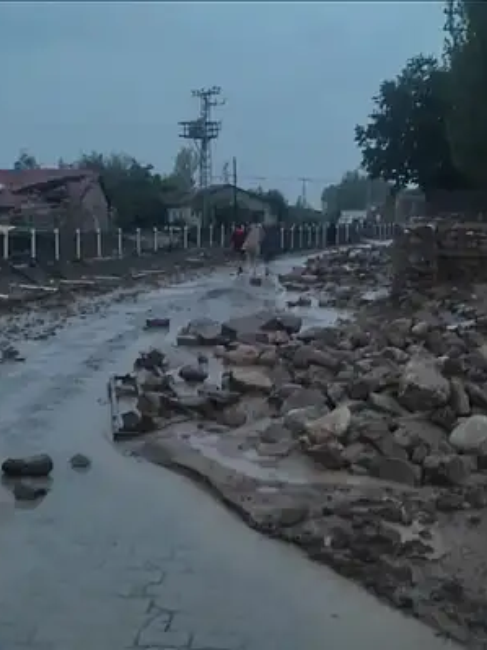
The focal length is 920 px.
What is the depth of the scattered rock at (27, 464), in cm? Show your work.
Edge pixels: (1, 469), (53, 463)
Physical size ~ 37.7 cm
Size in pixels = sqrt((53 - 1)**2 + (469 - 463)**2) = 52 px
Depth = focal length * physical size / size in pixels = 920 * 37.7 / 52 = 667.0 cm
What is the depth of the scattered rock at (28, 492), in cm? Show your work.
Edge pixels: (12, 487), (48, 491)
Physical size ~ 24.5 cm
Size in pixels = sqrt((48 - 12)**2 + (491 - 487)**2) = 36 px
Depth = focal length * physical size / size in pixels = 920 * 24.5 / 36 = 626.1 cm
